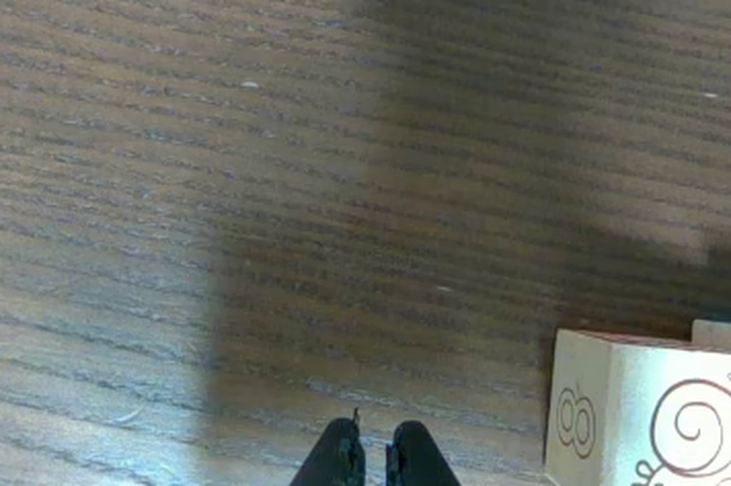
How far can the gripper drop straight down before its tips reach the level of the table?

4.2 cm.

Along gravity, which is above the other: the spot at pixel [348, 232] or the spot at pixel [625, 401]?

The spot at pixel [625, 401].

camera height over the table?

13.8 cm.

